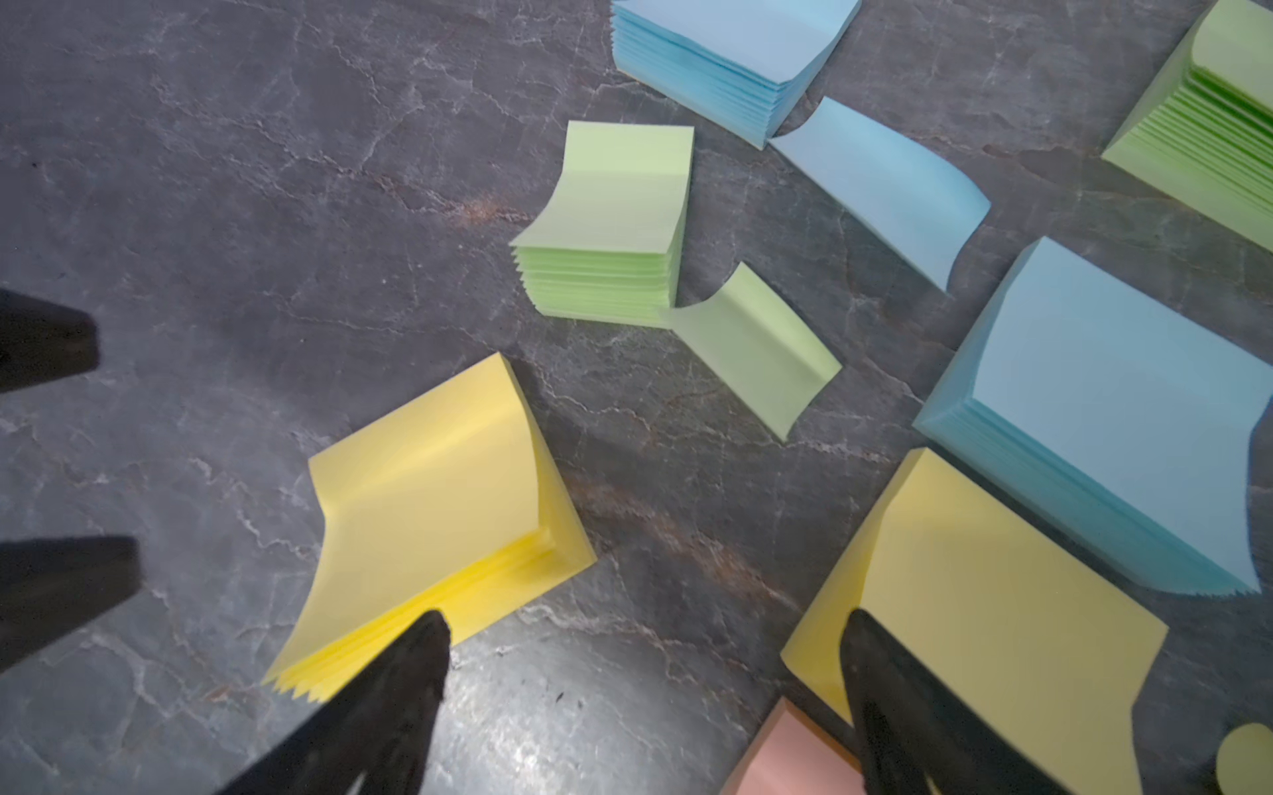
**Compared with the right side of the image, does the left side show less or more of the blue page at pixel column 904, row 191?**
Less.

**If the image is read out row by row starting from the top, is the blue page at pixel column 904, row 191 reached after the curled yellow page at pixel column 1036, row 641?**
No.

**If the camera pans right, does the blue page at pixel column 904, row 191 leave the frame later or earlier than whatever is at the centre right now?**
Later.

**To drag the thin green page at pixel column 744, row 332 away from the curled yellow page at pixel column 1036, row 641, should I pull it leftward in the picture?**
Yes.

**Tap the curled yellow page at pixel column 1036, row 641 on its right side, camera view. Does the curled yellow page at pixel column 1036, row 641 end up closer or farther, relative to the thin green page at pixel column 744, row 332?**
Closer.

